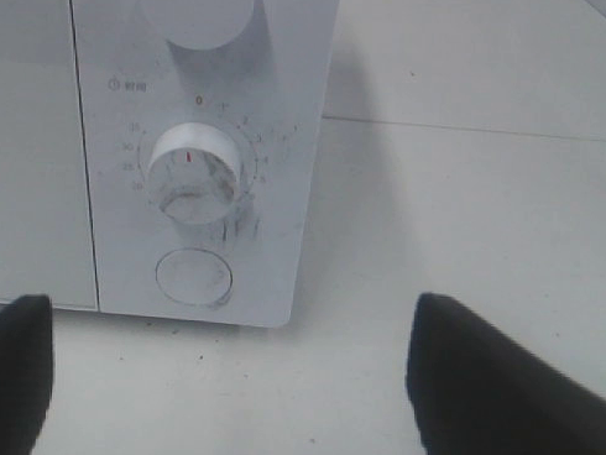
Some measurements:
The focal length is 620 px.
grip width for the round button at (193, 276) ... 3.5 centimetres.
range to the round button at (193, 276) ... 28.6 centimetres.
